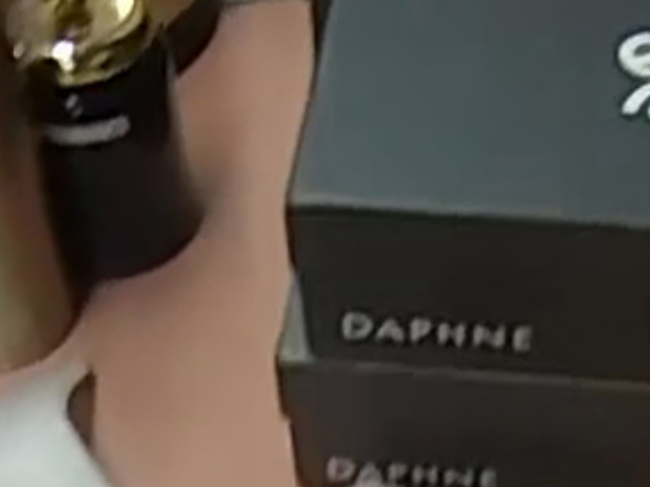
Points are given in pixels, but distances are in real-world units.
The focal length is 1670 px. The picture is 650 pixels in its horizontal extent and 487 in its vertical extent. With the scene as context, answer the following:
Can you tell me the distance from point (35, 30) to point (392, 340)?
0.212m

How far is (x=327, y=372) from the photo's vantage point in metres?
0.669

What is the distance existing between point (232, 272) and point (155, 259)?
0.038m

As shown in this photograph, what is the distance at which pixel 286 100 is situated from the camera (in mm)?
913

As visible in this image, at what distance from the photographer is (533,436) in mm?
678

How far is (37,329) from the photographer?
31.34 inches

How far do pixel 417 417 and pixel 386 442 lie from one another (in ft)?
0.082

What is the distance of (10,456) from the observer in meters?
0.723

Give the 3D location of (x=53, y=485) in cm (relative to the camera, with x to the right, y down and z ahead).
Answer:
(-11.3, 10.1, 71.9)

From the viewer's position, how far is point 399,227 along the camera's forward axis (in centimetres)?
59.8

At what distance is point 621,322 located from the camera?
619 mm

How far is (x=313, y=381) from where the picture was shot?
67.5 centimetres

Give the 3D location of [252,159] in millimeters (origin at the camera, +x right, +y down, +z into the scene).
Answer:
(-38, -44, 889)

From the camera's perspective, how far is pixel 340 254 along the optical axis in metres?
0.612

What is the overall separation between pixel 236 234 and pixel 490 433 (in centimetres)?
22.5

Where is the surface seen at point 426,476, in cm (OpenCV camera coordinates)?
(4.3, 9.9, 71.2)
